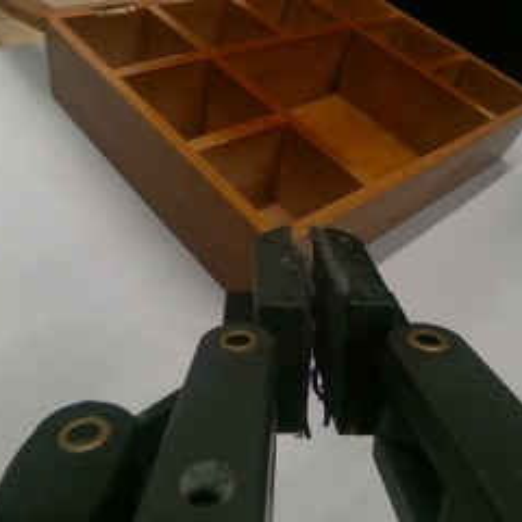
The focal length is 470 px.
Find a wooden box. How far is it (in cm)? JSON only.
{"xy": [268, 135], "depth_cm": 23.5}
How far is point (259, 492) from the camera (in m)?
0.048
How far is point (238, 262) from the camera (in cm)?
20.5
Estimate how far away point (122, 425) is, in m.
0.060
